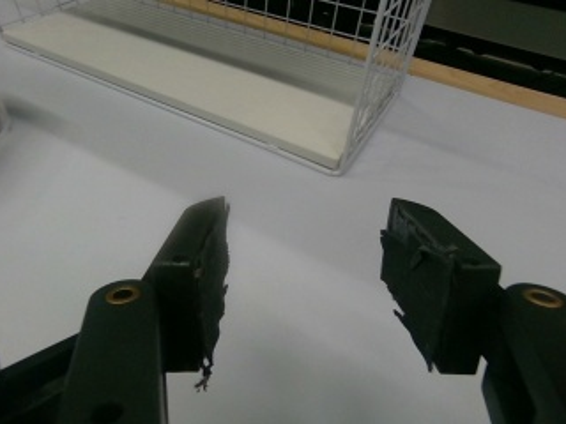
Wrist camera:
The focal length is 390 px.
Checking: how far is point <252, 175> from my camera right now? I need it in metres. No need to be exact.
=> 0.30 metres or so.
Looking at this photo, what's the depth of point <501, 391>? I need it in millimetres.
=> Roughly 70 millimetres.
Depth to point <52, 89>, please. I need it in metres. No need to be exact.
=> About 0.36 metres.
